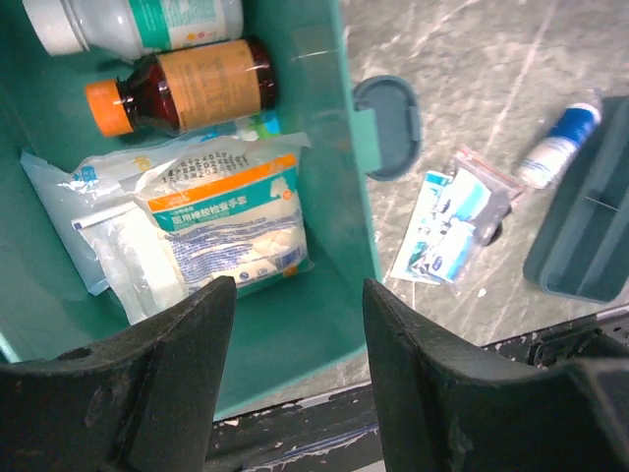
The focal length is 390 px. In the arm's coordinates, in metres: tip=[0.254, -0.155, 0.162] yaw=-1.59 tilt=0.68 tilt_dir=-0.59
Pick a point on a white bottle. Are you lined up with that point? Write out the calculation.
White bottle: pixel (130, 29)
Where the gripper would land if lowered vertically: (260, 230)
Offset right in the picture: about -0.055 m
Offset up in the picture: about 0.105 m
Picture right, in the arm's axes = (cos(yaw), sin(yaw)) = (cos(-1.59), sin(-1.59)) = (-0.019, -1.000)
Picture up, in the arm's axes = (-sin(yaw), cos(yaw)) = (1.000, -0.019)
Move = offset right * picture right + offset up * picture up = -0.055 * (-0.019, -1.000) + 0.105 * (1.000, -0.019) = (0.106, 0.053) m
Goal = tip + move = (0.254, -0.155) + (0.106, 0.053) = (0.360, -0.102) m
Length of the move = sqrt(0.106^2 + 0.053^2) = 0.119 m
Lined up (within 0.02 m)? 0.119 >= 0.02, so no
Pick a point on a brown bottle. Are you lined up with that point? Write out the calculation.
Brown bottle: pixel (206, 86)
Where the gripper would land if lowered vertically: (260, 230)
Offset right in the picture: about -0.021 m
Offset up in the picture: about 0.079 m
Picture right, in the arm's axes = (cos(yaw), sin(yaw)) = (cos(-1.59), sin(-1.59)) = (-0.019, -1.000)
Picture up, in the arm's axes = (-sin(yaw), cos(yaw)) = (1.000, -0.019)
Move = offset right * picture right + offset up * picture up = -0.021 * (-0.019, -1.000) + 0.079 * (1.000, -0.019) = (0.079, 0.019) m
Goal = tip + move = (0.254, -0.155) + (0.079, 0.019) = (0.333, -0.136) m
Length of the move = sqrt(0.079^2 + 0.019^2) = 0.081 m
Lined up (within 0.02 m)? 0.081 >= 0.02, so no
